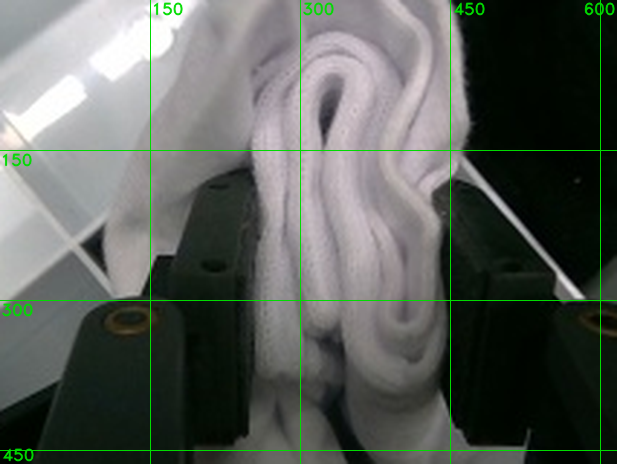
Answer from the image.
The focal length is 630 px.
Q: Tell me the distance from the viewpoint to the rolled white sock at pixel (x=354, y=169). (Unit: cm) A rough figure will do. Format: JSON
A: {"answer_cm": 9}
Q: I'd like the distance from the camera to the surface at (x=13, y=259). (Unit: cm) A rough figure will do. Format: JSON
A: {"answer_cm": 15}
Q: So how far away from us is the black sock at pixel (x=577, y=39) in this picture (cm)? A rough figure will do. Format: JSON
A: {"answer_cm": 10}
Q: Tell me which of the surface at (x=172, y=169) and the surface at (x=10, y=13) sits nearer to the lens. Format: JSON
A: {"answer": "surface at (x=172, y=169)"}
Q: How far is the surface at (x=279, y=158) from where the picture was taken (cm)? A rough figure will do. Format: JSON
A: {"answer_cm": 10}
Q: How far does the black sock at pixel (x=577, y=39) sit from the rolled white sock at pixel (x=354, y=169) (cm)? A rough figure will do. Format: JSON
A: {"answer_cm": 4}
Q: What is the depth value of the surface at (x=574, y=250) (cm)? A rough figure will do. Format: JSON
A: {"answer_cm": 11}
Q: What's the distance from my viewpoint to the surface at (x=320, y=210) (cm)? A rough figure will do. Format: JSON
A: {"answer_cm": 9}
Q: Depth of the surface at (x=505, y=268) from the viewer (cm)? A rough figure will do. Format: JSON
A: {"answer_cm": 8}
